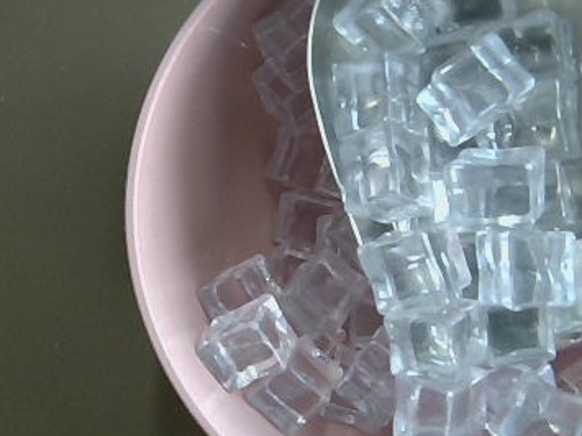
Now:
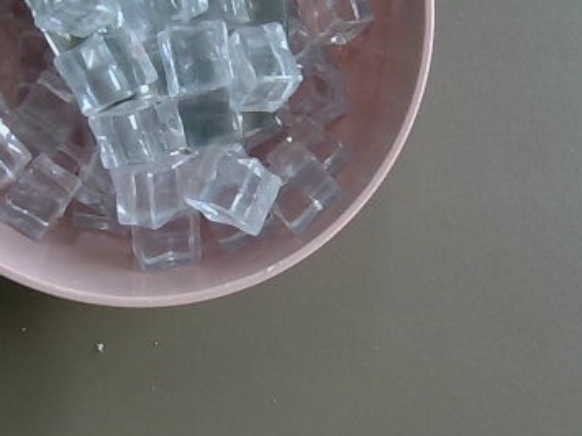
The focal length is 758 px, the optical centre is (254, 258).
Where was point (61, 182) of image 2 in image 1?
[324, 372]
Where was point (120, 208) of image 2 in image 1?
[399, 422]
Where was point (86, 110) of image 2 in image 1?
[382, 308]
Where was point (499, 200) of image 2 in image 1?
out of view
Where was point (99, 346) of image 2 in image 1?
out of view
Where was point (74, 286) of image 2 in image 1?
out of view
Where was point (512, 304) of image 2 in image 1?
out of view
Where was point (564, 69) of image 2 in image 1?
out of view
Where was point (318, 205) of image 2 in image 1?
out of view
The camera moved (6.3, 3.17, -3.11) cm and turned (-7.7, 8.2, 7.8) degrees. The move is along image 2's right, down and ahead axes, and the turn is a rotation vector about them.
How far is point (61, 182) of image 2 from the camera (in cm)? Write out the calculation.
In image 1: (324, 372)
Lens distortion: small
With the camera's turn undone = (324, 372) rotated by (7.7, -8.2, -7.8) degrees = (223, 266)
Shift in x = 223 - 61 = 162 px
Pixels from centre = 223 - 254 = -31 px
Depth = (focal length × move right - pixels from centre × move ahead) / shift = (758 × 6.3 - (-31) × (-3.11)) / 162 = (4775.4 - 96.41) / 162 = 4678.99 / 162 = 28.9 cm
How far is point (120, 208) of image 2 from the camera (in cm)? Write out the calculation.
In image 1: (399, 422)
Lens distortion: small
With the camera's turn undone = (399, 422) rotated by (7.7, -8.2, -7.8) degrees = (301, 303)
Shift in x = 301 - 120 = 181 px
Pixels from centre = 301 - 254 = 47 px
Depth = (focal length × move right - pixels from centre × move ahead) / shift = (758 × 6.3 - 47 × (-3.11)) / 181 = (4775.4 - (-146.17)) / 181 = 4921.57 / 181 = 27.2 cm
